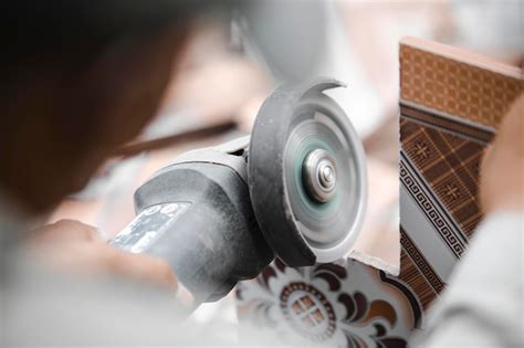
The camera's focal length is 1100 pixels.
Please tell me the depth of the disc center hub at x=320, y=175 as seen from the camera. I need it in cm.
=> 71.9 centimetres
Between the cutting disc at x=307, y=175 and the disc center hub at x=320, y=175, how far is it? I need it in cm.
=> 1.3 centimetres
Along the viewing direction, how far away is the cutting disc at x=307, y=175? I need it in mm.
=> 708 millimetres
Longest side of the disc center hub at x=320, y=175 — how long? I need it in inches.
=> 1.4 inches
